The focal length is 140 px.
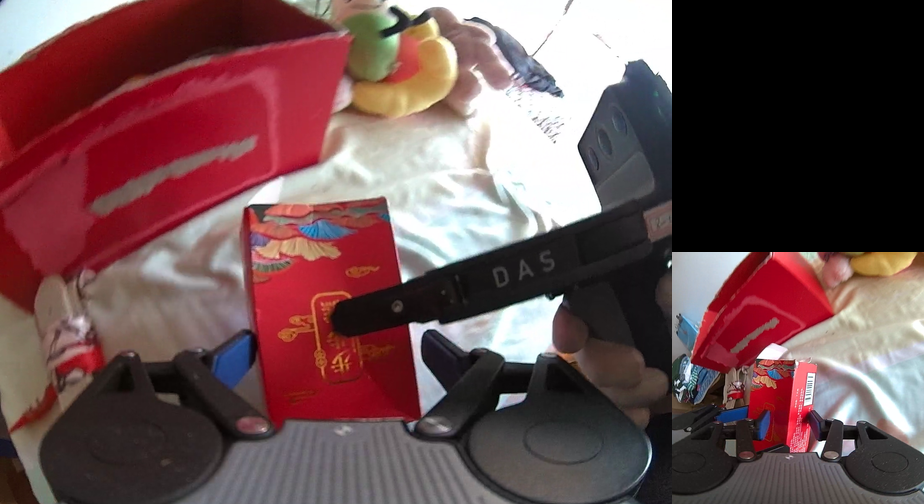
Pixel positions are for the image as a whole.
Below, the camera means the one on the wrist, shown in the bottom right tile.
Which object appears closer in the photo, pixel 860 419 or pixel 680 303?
pixel 860 419

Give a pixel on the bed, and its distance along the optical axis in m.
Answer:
[877, 349], 0.152 m

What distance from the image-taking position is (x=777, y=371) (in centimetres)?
14.0

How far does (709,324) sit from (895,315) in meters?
0.42

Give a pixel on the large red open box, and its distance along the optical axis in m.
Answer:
(761, 316), 0.185 m

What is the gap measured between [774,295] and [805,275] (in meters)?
0.06

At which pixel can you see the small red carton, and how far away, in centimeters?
(782, 405), 13.1 centimeters

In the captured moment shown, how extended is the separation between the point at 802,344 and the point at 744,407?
5.12 inches

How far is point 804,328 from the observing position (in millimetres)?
223

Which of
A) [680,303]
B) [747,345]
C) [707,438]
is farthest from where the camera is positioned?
[680,303]

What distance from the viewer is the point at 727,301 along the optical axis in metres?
0.33

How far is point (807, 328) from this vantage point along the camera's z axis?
0.736 feet

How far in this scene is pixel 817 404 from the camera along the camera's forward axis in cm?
19.1

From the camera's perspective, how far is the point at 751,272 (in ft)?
0.86

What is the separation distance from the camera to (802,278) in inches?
5.76

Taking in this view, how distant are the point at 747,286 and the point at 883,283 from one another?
19.2cm

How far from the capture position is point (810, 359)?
0.21m

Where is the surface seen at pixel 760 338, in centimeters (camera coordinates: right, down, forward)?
(-6.3, -6.7, 23.1)

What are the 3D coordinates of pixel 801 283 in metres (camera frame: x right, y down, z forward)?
(0.005, -0.111, 0.144)

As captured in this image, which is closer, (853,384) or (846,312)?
(853,384)
